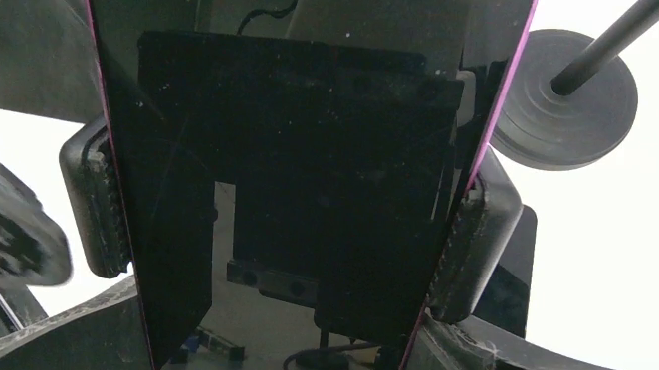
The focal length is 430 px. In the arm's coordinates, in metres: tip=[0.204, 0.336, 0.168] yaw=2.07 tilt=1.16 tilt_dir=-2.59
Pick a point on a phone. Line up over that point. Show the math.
Phone: at (304, 103)
Going straight down, the gripper lands at: (271, 279)
Offset right in the picture ≈ 0.015 m
Offset up in the picture ≈ 0.018 m
Picture right, in the arm's axes = (cos(yaw), sin(yaw)) = (cos(2.07), sin(2.07)) = (-0.479, 0.878)
Picture up, in the arm's axes = (-sin(yaw), cos(yaw)) = (-0.878, -0.479)
Move = offset right * picture right + offset up * picture up = 0.015 * (-0.479, 0.878) + 0.018 * (-0.878, -0.479) = (-0.023, 0.005) m
New position = tip + move = (0.204, 0.336) + (-0.023, 0.005) = (0.181, 0.341) m
Distance to move = sqrt((-0.023)^2 + 0.005^2) = 0.024 m
Lined up before moving (within 0.02 m)? 0.024 >= 0.02, so no
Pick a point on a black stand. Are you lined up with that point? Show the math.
Black stand: at (564, 123)
Going straight down, the gripper lands at: (271, 279)
Offset right in the picture ≈ 0.190 m
Offset up in the picture ≈ 0.132 m
Picture right, in the arm's axes = (cos(yaw), sin(yaw)) = (cos(2.07), sin(2.07)) = (-0.479, 0.878)
Picture up, in the arm's axes = (-sin(yaw), cos(yaw)) = (-0.878, -0.479)
Move = offset right * picture right + offset up * picture up = 0.190 * (-0.479, 0.878) + 0.132 * (-0.878, -0.479) = (-0.207, 0.104) m
New position = tip + move = (0.204, 0.336) + (-0.207, 0.104) = (-0.003, 0.440) m
Distance to move = sqrt((-0.207)^2 + 0.104^2) = 0.232 m
Lined up (within 0.02 m)? 0.232 >= 0.02, so no
